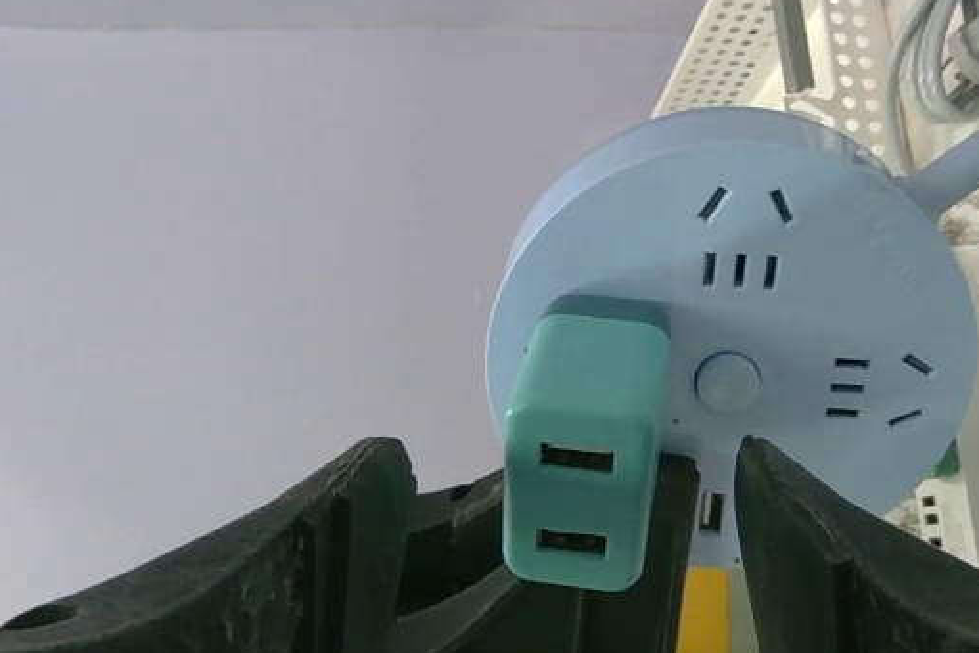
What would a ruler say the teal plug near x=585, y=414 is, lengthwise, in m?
0.057 meters
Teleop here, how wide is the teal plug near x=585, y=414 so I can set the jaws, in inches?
1.1 inches
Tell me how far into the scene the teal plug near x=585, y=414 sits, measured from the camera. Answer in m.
0.143 meters
